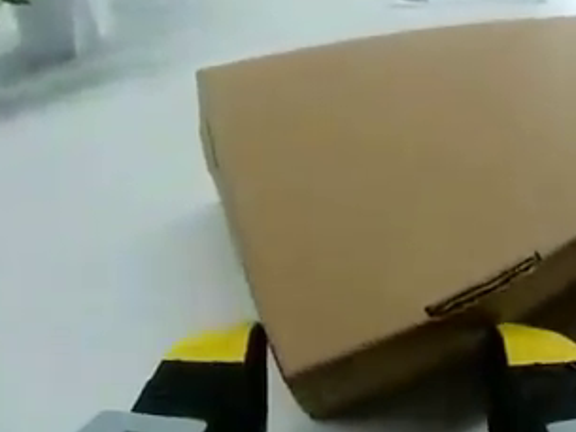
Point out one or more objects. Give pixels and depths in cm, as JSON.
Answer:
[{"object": "flat brown cardboard shoe box", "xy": [448, 153], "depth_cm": 13.3}]

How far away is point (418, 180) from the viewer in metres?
0.13

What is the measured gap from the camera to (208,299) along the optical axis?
212mm

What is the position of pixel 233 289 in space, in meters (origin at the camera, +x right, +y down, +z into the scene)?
(-0.031, 0.040, 0.215)

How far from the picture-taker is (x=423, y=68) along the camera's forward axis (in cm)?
17.0

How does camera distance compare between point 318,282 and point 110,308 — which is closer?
point 318,282

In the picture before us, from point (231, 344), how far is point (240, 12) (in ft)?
1.55

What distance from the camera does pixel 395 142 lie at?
5.50 inches

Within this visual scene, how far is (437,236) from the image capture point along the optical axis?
11.2cm

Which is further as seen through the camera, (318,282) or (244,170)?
(244,170)

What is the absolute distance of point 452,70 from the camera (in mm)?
167

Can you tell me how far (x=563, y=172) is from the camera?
121mm

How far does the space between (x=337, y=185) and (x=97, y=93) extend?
0.34 m

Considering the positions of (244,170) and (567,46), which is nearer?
(244,170)

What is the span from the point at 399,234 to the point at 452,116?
0.213ft

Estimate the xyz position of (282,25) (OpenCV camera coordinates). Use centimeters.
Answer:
(-1.3, -22.0, 43.1)

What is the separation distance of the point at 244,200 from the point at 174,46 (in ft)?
1.19

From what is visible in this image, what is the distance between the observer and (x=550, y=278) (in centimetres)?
11.4
